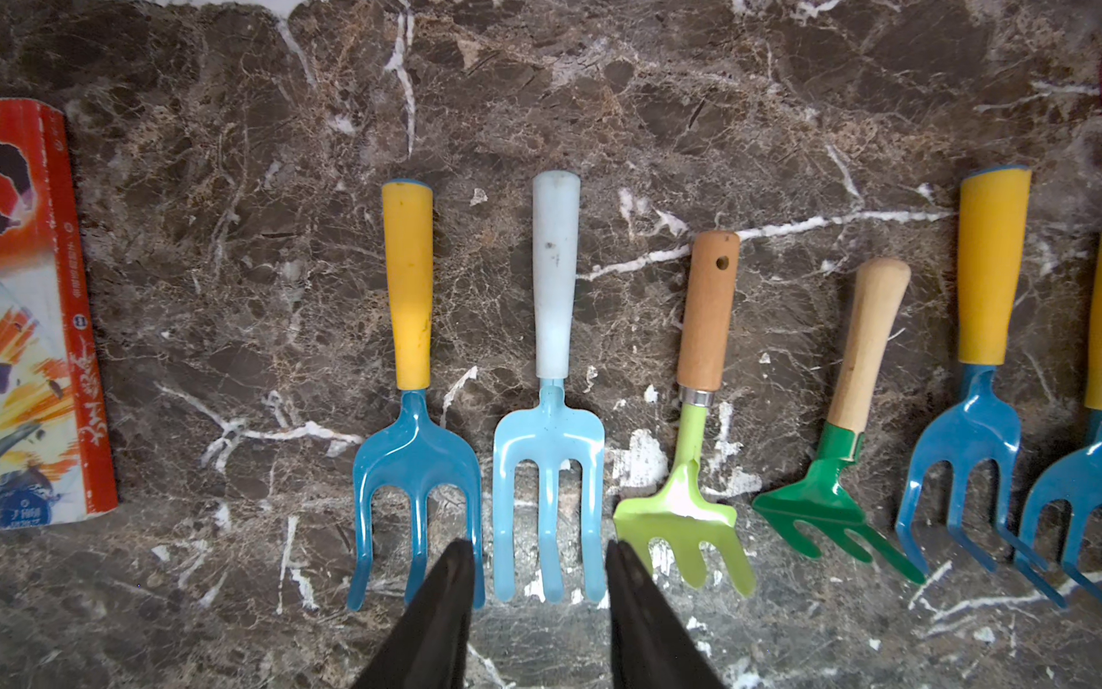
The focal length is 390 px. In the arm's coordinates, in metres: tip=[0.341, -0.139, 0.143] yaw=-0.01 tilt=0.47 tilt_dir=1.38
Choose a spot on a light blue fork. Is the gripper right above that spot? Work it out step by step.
Light blue fork: pixel (548, 434)
Going straight down, the gripper lands at: (519, 439)
Error right in the picture: about 0.016 m
Error up in the picture: about 0.002 m
Picture right, in the arm's axes = (cos(yaw), sin(yaw)) = (cos(-0.01), sin(-0.01)) = (1.000, -0.010)
Picture up, in the arm's axes = (-sin(yaw), cos(yaw)) = (0.010, 1.000)
Move = error right * picture right + error up * picture up = 0.016 * (1.000, -0.010) + 0.002 * (0.010, 1.000) = (0.016, 0.002) m
Target = tip + move = (0.341, -0.139) + (0.016, 0.002) = (0.357, -0.137) m
Distance to move = sqrt(0.016^2 + 0.002^2) = 0.016 m
Lined up (within 0.02 m)? 0.016 < 0.02, so yes
